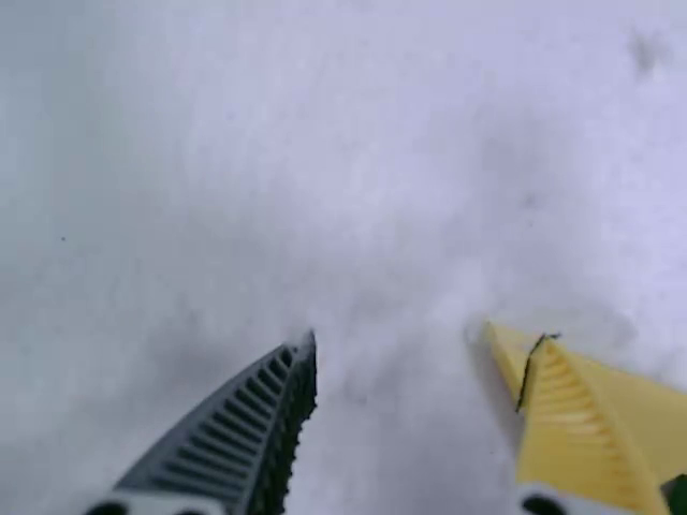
Prompt: So how far away from us is the point at (32, 277) in this picture?
Response: around 0.132 m

Prompt: Estimate the distance from the camera to the point at (111, 76).
Response: around 0.136 m

Prompt: How much distance lies between the point at (98, 473) and the point at (380, 409), point to point?
Response: around 0.079 m

